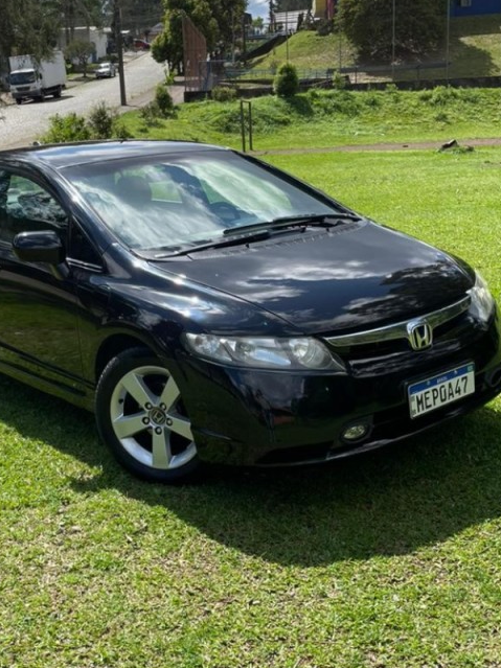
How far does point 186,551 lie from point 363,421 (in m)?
0.88

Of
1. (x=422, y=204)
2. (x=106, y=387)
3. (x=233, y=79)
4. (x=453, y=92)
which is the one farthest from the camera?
(x=233, y=79)

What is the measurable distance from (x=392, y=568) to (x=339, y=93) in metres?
39.0

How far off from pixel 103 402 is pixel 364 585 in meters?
1.53

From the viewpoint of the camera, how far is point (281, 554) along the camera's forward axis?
11.2ft

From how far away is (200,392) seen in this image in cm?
363

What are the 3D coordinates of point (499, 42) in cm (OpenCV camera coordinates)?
(1658, -1948, 5819)

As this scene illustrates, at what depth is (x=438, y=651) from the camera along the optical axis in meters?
2.82

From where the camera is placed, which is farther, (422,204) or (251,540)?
(422,204)

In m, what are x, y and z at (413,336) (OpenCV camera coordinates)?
(0.69, 0.01, 3.72)

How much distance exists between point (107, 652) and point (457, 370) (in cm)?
191

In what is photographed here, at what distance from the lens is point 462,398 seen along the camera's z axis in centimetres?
393

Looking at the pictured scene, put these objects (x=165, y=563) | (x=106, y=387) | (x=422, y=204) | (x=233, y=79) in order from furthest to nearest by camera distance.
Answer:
(x=233, y=79), (x=422, y=204), (x=106, y=387), (x=165, y=563)

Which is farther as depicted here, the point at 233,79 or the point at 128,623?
the point at 233,79

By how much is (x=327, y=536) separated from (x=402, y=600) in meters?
0.50

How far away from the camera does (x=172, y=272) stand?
3990 mm

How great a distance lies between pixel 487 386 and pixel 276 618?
1.64 metres

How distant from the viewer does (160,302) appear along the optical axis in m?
3.83

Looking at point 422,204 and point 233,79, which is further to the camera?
point 233,79

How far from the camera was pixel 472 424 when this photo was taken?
177 inches

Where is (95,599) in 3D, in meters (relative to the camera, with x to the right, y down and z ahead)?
(-0.57, 0.97, 3.21)

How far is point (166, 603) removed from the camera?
3154mm

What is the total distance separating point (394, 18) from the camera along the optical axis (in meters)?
54.1
